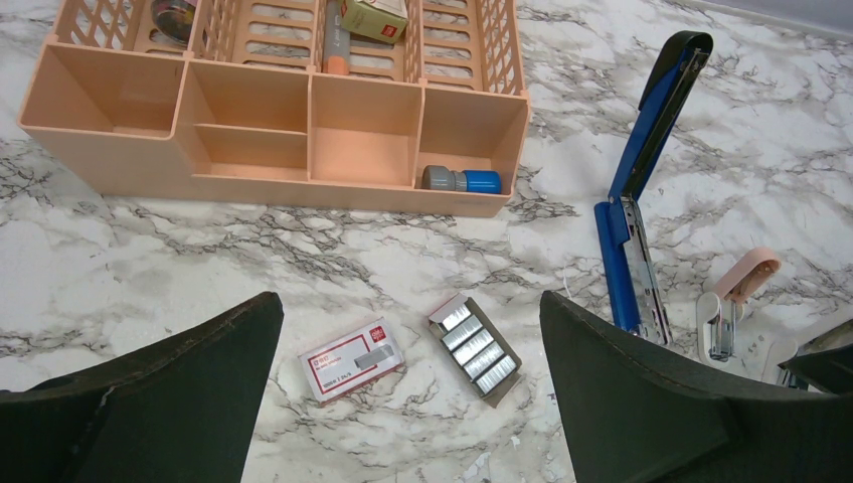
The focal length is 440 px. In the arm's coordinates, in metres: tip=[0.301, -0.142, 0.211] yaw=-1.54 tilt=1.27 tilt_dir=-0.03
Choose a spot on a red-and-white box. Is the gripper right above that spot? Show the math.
Red-and-white box: pixel (359, 356)
Where the gripper would land: (365, 367)
Offset right in the image ≈ -0.006 m
Offset up in the image ≈ 0.007 m
Image right, in the arm's axes = (cos(yaw), sin(yaw)) = (cos(-1.54), sin(-1.54)) = (0.031, -1.000)
Image up, in the arm's axes = (-sin(yaw), cos(yaw)) = (1.000, 0.031)
Move = offset right · image right + offset up · image up = -0.006 · (0.031, -1.000) + 0.007 · (1.000, 0.031) = (0.007, 0.006) m
New position = tip + move = (0.301, -0.142) + (0.007, 0.006) = (0.308, -0.136) m
Distance to move = √(0.007² + 0.006²) = 0.009 m
Lined up (within 0.02 m)? 0.009 < 0.02, so yes
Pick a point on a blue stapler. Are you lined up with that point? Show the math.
Blue stapler: pixel (682, 59)
Where the gripper would land: (365, 367)
Offset right in the image ≈ 0.213 m
Offset up in the image ≈ 0.211 m
Image right, in the arm's axes = (cos(yaw), sin(yaw)) = (cos(-1.54), sin(-1.54)) = (0.031, -1.000)
Image up, in the arm's axes = (-sin(yaw), cos(yaw)) = (1.000, 0.031)
Move = offset right · image right + offset up · image up = 0.213 · (0.031, -1.000) + 0.211 · (1.000, 0.031) = (0.218, -0.206) m
New position = tip + move = (0.301, -0.142) + (0.218, -0.206) = (0.519, -0.348) m
Distance to move = √(0.218² + (-0.206)²) = 0.300 m
Lined up (within 0.02 m)? 0.300 ≥ 0.02, so no
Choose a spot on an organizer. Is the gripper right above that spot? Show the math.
Organizer: pixel (143, 86)
Where the gripper would land: (365, 367)
Offset right in the image ≈ -0.174 m
Offset up in the image ≈ 0.188 m
Image right, in the arm's axes = (cos(yaw), sin(yaw)) = (cos(-1.54), sin(-1.54)) = (0.031, -1.000)
Image up, in the arm's axes = (-sin(yaw), cos(yaw)) = (1.000, 0.031)
Move = offset right · image right + offset up · image up = -0.174 · (0.031, -1.000) + 0.188 · (1.000, 0.031) = (0.183, 0.180) m
New position = tip + move = (0.301, -0.142) + (0.183, 0.180) = (0.484, 0.038) m
Distance to move = √(0.183² + 0.180²) = 0.257 m
Lined up (within 0.02 m)? 0.257 ≥ 0.02, so no
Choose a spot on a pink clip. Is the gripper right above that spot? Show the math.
Pink clip: pixel (759, 264)
Where the gripper would land: (365, 367)
Offset right in the image ≈ 0.319 m
Offset up in the image ≈ 0.083 m
Image right, in the arm's axes = (cos(yaw), sin(yaw)) = (cos(-1.54), sin(-1.54)) = (0.031, -1.000)
Image up, in the arm's axes = (-sin(yaw), cos(yaw)) = (1.000, 0.031)
Move = offset right · image right + offset up · image up = 0.319 · (0.031, -1.000) + 0.083 · (1.000, 0.031) = (0.093, -0.316) m
New position = tip + move = (0.301, -0.142) + (0.093, -0.316) = (0.394, -0.458) m
Distance to move = √(0.093² + (-0.316)²) = 0.329 m
Lined up (within 0.02 m)? 0.329 ≥ 0.02, so no
